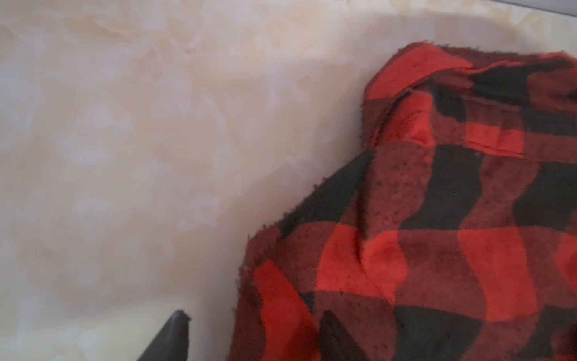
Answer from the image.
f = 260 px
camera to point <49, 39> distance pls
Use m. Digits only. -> 0.089
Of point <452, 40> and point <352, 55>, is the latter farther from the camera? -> no
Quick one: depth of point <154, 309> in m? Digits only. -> 0.103
